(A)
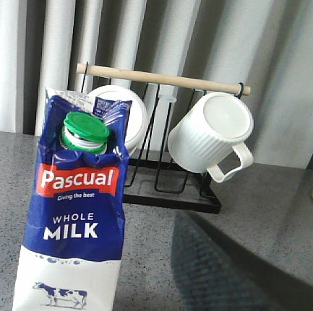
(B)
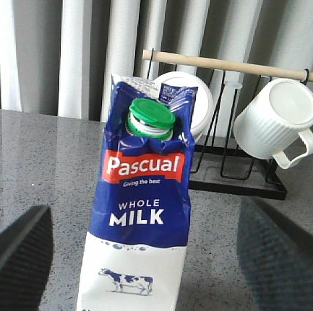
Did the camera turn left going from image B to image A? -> No
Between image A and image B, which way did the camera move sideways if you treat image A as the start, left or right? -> Left
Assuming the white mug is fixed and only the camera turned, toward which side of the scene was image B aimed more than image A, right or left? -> Left
